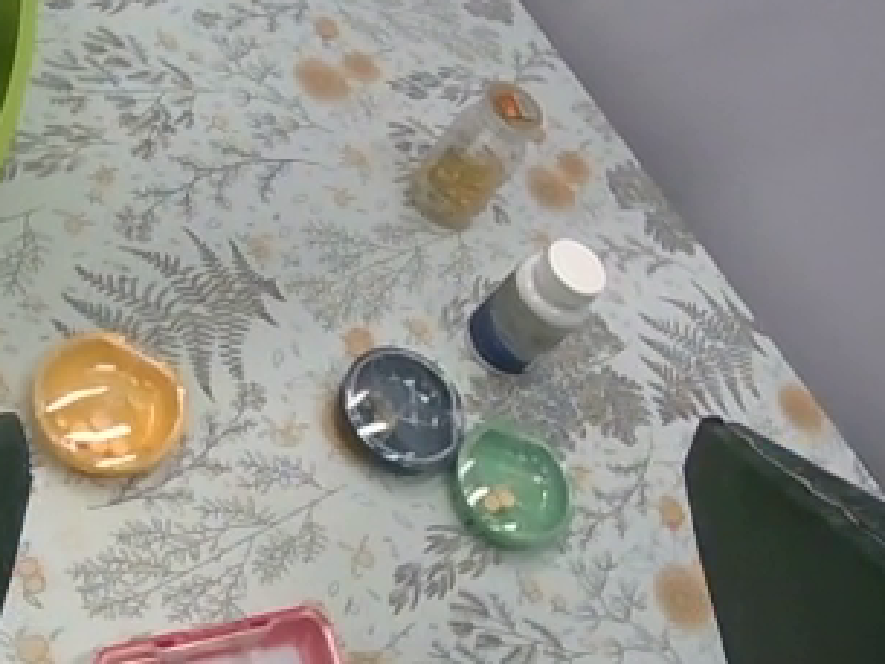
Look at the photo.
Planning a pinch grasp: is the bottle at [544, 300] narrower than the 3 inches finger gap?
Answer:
Yes
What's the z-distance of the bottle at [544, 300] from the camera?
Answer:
I'd estimate 25.4 inches.
